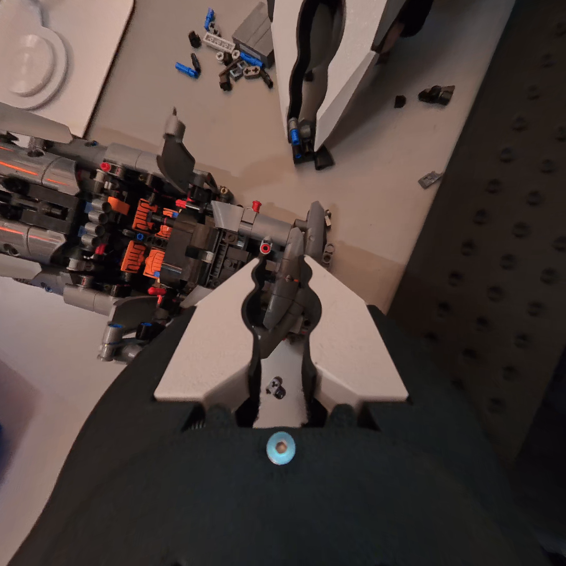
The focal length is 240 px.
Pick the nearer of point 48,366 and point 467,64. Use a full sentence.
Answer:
In this photo, of point 48,366 and point 467,64, the one closer to the camera is point 467,64.
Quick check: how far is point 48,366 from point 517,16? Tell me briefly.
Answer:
Straight-line distance, point 48,366 to point 517,16: 47.6 cm.
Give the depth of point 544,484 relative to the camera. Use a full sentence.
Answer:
The camera is separated from point 544,484 by 14.7 cm.
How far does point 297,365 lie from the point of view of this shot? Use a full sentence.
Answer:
The depth of point 297,365 is 18.9 cm.
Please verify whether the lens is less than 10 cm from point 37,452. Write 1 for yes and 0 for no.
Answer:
0
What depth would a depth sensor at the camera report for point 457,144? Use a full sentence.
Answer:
The camera is separated from point 457,144 by 17.4 cm.
